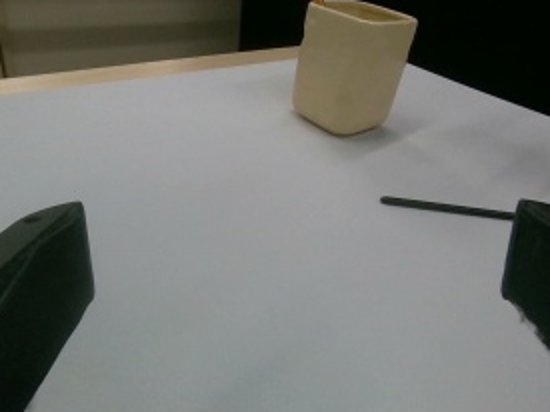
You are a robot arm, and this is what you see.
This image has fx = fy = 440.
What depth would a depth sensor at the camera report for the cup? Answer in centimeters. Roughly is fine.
36 centimetres.

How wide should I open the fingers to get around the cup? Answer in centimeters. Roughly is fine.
10 centimetres.

